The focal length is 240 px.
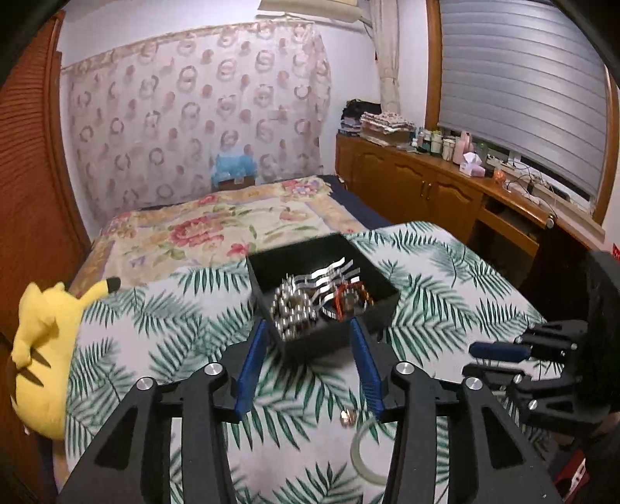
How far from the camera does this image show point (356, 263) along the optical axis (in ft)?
0.960

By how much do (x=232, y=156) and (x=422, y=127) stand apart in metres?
1.608

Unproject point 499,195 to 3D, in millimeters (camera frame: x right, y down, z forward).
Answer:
(947, -343, 877)

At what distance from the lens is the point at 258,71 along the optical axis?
4.774ft

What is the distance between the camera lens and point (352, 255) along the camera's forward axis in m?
0.299

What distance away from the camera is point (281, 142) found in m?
1.892

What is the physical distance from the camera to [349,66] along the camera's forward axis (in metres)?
1.646

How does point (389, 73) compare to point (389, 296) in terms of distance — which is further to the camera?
point (389, 73)

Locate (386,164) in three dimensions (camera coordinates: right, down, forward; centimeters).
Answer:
(56.6, -74.2, 159.9)

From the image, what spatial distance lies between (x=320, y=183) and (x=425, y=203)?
2.249ft

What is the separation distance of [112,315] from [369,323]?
346mm

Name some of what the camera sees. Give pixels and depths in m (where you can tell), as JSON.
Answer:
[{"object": "pale green bangle", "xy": [356, 453]}, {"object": "wooden cabinet", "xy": [446, 198], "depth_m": 1.203}, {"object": "pearl necklace", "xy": [289, 310]}, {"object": "floral bed", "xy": [217, 229], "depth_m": 1.015}, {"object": "small gold ring", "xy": [347, 418]}, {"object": "black open box", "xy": [382, 285], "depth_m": 0.254}]

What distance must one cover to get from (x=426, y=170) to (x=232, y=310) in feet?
4.766

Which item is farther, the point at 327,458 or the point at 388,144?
the point at 388,144

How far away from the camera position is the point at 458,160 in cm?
122.9

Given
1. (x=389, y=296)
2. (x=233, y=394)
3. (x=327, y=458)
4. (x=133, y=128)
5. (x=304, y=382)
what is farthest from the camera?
(x=133, y=128)

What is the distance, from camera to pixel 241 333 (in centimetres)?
25.4

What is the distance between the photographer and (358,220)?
1.096 m
